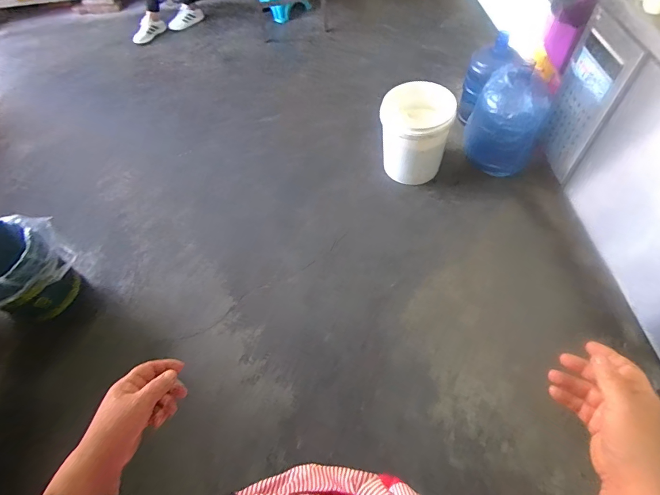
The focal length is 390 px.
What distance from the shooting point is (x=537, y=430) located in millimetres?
1241

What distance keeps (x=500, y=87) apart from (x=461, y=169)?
0.480 metres

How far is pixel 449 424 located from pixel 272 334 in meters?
0.707

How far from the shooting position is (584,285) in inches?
54.97

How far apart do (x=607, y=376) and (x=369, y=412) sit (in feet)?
3.528

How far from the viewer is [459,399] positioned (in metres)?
1.355

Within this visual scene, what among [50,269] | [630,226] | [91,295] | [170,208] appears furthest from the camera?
[170,208]

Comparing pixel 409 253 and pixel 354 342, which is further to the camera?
pixel 409 253

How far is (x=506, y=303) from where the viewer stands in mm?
1510

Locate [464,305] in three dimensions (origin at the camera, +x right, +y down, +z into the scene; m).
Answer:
(0.538, 0.231, 1.541)

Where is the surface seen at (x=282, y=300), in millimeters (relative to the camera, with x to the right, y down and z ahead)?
(-197, 218, 1585)

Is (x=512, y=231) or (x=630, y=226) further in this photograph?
(x=512, y=231)

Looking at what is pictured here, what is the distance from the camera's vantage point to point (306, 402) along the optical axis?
52.97 inches

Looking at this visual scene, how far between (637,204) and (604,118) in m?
0.324

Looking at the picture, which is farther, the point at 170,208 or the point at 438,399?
the point at 170,208

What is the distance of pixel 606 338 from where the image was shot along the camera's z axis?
135.5cm

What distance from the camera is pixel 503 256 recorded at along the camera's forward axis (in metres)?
1.604

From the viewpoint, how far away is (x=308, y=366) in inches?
56.16

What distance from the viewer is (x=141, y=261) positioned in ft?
5.693

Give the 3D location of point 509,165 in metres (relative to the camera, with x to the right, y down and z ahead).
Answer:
(0.833, -0.381, 1.788)

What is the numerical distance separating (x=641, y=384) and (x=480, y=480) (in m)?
1.028

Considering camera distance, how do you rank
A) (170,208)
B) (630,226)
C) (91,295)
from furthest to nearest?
(170,208)
(91,295)
(630,226)

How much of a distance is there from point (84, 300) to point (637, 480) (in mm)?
1798
